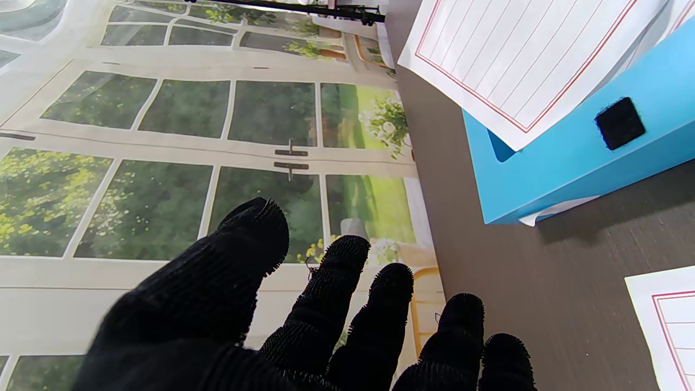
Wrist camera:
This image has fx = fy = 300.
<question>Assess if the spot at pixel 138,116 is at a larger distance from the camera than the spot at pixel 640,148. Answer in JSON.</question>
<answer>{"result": true}</answer>
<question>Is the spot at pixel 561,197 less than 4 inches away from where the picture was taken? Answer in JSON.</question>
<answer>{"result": false}</answer>
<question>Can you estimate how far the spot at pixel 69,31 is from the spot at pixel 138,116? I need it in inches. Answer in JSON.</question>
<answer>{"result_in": 13}</answer>
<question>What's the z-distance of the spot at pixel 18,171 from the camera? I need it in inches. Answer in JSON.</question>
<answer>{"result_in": 18}</answer>
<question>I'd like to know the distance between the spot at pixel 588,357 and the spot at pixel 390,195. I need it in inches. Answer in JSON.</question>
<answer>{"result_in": 16}</answer>
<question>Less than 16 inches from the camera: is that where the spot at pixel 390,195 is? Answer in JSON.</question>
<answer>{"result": false}</answer>
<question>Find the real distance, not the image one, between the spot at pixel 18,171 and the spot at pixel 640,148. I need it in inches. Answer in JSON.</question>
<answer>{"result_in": 29}</answer>
